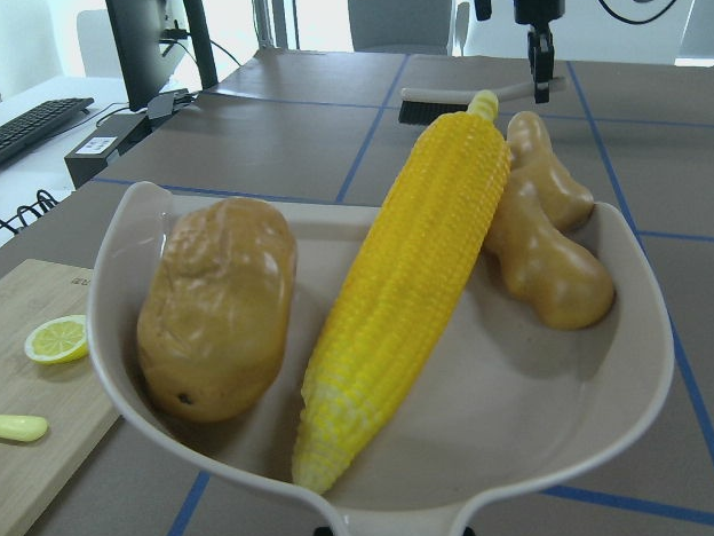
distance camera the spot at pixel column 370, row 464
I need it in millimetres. 204 millimetres.
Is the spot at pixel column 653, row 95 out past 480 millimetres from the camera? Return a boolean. True
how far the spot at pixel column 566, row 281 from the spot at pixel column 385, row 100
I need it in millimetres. 966 millimetres.
